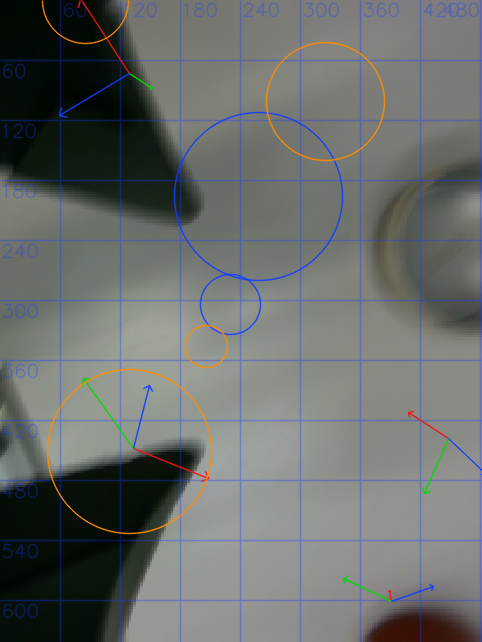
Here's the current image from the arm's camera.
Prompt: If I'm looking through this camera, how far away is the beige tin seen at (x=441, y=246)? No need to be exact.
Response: 294 mm

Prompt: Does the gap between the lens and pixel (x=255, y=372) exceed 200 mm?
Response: yes

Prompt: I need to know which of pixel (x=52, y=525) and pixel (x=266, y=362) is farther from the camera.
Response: pixel (x=266, y=362)

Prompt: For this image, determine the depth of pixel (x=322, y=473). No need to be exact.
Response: 325 mm

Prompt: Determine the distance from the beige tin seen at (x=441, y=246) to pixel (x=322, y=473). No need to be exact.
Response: 204 mm

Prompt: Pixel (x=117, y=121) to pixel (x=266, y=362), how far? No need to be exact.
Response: 248 mm

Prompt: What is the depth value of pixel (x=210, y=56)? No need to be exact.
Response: 287 mm

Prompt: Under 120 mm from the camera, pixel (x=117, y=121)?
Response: yes

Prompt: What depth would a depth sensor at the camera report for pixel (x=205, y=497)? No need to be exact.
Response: 332 mm

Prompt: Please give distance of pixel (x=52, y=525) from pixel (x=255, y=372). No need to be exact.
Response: 236 mm

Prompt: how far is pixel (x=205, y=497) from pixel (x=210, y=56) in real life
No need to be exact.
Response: 349 mm

